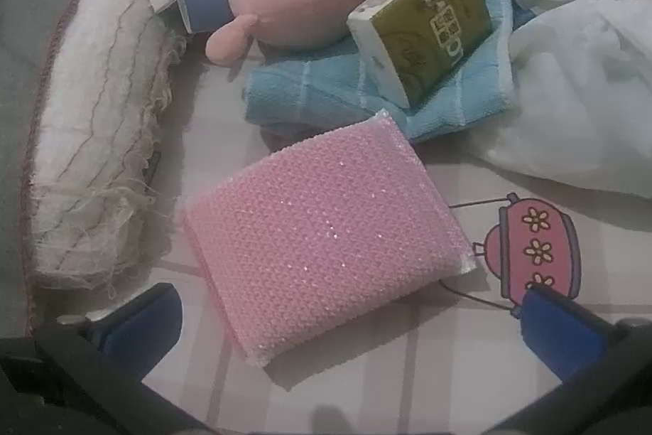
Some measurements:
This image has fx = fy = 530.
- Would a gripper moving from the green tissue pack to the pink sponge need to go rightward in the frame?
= no
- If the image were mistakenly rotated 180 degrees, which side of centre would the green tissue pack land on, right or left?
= left
